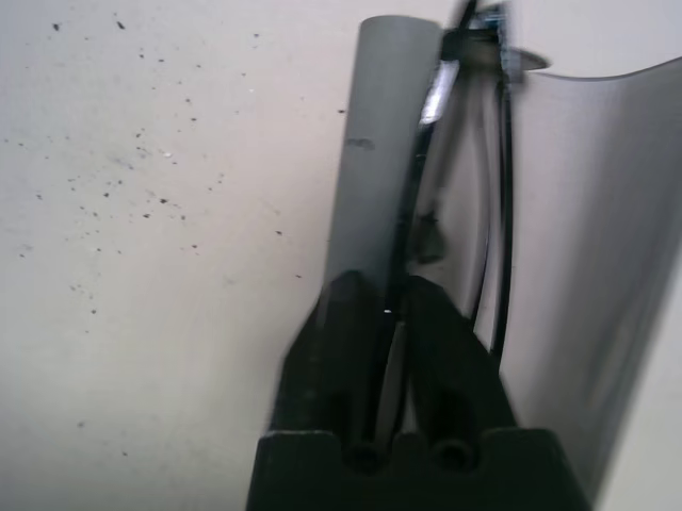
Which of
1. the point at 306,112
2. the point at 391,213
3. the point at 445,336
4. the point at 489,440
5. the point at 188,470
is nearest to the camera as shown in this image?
the point at 489,440

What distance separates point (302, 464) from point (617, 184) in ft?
0.393

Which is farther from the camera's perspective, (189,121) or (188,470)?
(188,470)

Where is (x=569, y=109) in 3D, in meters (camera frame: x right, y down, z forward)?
(0.076, -0.047, 0.137)

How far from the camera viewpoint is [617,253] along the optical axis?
120 mm

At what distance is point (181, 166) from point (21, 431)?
117mm

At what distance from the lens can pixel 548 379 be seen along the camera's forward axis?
0.468 ft

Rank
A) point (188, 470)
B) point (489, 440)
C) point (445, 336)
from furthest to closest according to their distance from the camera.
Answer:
point (188, 470) > point (445, 336) > point (489, 440)

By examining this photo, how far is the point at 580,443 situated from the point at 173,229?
5.70 inches

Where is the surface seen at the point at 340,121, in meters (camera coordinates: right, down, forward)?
(0.001, -0.043, 0.136)

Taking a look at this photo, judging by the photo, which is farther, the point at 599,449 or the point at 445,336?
the point at 599,449

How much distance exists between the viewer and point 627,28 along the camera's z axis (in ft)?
0.444

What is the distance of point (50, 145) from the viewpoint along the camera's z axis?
131mm

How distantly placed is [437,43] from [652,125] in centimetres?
6.3

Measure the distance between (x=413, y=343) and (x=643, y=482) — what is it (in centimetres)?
16.1

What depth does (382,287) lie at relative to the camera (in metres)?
0.117

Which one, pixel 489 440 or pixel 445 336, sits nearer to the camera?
pixel 489 440

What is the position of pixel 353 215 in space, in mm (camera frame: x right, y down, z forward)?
(4, -10, 117)

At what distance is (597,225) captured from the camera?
128 mm

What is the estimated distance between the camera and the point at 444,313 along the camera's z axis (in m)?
0.101

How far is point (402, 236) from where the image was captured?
0.115 m

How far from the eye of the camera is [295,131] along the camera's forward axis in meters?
0.136

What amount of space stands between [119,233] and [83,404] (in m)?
0.067
